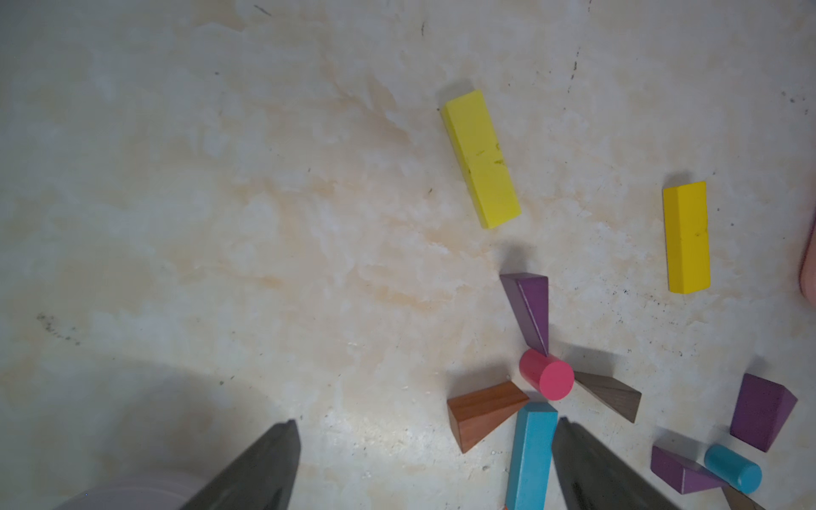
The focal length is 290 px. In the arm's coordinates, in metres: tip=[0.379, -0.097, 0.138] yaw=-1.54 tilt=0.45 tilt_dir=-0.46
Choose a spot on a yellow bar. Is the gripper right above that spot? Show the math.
Yellow bar: pixel (466, 115)
Spot straight below the gripper: (381, 328)
Error right in the picture ≈ 0.061 m
Error up in the picture ≈ 0.145 m
Picture right, in the arm's axes = (cos(yaw), sin(yaw)) = (cos(-1.54), sin(-1.54)) = (0.031, -1.000)
Picture up, in the arm's axes = (-sin(yaw), cos(yaw)) = (1.000, 0.031)
Move = error right · picture right + error up · picture up = 0.061 · (0.031, -1.000) + 0.145 · (1.000, 0.031) = (0.147, -0.057) m
New position = tip + move = (0.379, -0.097) + (0.147, -0.057) = (0.526, -0.154) m
Length of the move = √(0.147² + (-0.057)²) = 0.158 m
Lined up (within 0.02 m)? 0.158 ≥ 0.02, so no
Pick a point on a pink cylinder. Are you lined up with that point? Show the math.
Pink cylinder: pixel (548, 372)
Spot straight below the gripper: (381, 328)
Error right in the picture ≈ 0.122 m
Error up in the picture ≈ -0.031 m
Picture right, in the arm's axes = (cos(yaw), sin(yaw)) = (cos(-1.54), sin(-1.54)) = (0.031, -1.000)
Picture up, in the arm's axes = (-sin(yaw), cos(yaw)) = (1.000, 0.031)
Move = error right · picture right + error up · picture up = 0.122 · (0.031, -1.000) + (-0.031) · (1.000, 0.031) = (-0.027, -0.123) m
New position = tip + move = (0.379, -0.097) + (-0.027, -0.123) = (0.352, -0.220) m
Length of the move = √((-0.027)² + (-0.123)²) = 0.126 m
Lined up (within 0.02 m)? 0.126 ≥ 0.02, so no
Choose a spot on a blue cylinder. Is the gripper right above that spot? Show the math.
Blue cylinder: pixel (740, 471)
Spot straight below the gripper: (381, 328)
Error right in the picture ≈ 0.332 m
Error up in the picture ≈ -0.141 m
Picture right, in the arm's axes = (cos(yaw), sin(yaw)) = (cos(-1.54), sin(-1.54)) = (0.031, -1.000)
Picture up, in the arm's axes = (-sin(yaw), cos(yaw)) = (1.000, 0.031)
Move = error right · picture right + error up · picture up = 0.332 · (0.031, -1.000) + (-0.141) · (1.000, 0.031) = (-0.131, -0.336) m
New position = tip + move = (0.379, -0.097) + (-0.131, -0.336) = (0.248, -0.433) m
Length of the move = √((-0.131)² + (-0.336)²) = 0.361 m
Lined up (within 0.02 m)? 0.361 ≥ 0.02, so no
